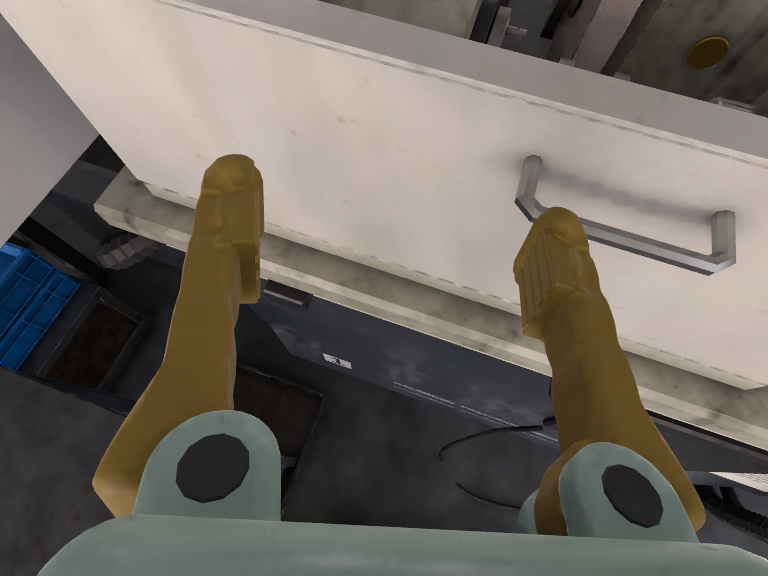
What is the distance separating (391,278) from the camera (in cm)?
47.6

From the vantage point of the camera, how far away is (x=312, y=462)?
1230 millimetres

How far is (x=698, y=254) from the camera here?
22.3cm

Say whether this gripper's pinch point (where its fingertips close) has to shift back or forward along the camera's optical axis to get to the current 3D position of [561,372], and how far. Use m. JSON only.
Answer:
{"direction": "back", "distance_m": 0.037}

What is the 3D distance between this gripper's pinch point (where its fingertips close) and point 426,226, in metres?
0.230

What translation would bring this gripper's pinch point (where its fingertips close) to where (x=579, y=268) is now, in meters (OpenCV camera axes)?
(0.051, 0.018, -0.022)

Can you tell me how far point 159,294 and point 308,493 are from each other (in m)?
0.883

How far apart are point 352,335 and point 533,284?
64.2cm

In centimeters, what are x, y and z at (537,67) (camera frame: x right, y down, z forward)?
(8.9, -12.7, 22.5)

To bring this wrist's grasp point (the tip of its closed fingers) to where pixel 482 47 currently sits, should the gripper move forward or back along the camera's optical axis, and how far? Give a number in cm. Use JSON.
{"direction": "forward", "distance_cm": 9.6}

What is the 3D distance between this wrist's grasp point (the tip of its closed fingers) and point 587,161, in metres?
0.169

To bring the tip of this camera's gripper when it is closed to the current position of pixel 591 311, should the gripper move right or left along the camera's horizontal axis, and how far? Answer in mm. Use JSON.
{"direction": "right", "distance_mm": 48}

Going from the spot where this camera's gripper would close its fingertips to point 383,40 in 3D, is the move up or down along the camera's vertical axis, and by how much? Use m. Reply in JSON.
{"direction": "up", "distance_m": 0.122}

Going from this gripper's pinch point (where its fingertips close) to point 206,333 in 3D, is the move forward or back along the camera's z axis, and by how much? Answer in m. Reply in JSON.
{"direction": "back", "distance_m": 0.060}

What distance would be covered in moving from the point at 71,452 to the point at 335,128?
610 mm

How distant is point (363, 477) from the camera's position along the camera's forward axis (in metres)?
1.219

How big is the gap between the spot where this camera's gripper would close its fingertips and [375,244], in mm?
288

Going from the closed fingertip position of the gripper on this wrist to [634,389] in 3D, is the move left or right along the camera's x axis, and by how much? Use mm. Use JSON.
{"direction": "right", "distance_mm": 48}

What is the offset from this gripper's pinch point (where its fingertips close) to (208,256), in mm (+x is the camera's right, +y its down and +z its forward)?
(-45, 16, -45)

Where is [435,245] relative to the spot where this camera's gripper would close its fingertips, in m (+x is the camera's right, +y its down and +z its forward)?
(0.045, -0.019, 0.249)
